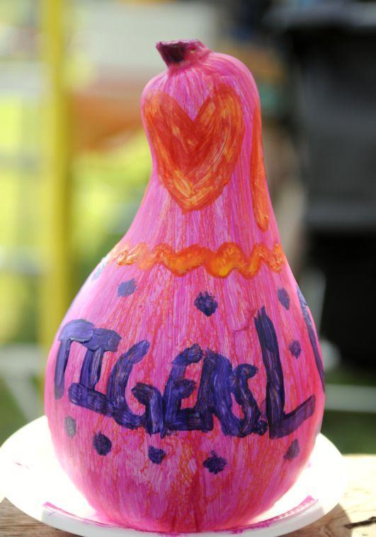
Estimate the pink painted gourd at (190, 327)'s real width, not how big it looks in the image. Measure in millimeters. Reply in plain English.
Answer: I'd estimate 152mm.
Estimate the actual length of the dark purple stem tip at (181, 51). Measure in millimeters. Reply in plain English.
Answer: 31mm end to end.
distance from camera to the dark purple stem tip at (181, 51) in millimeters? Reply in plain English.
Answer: It's 776mm away.
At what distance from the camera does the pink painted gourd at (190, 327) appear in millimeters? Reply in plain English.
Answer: The camera is 760mm from the pink painted gourd at (190, 327).
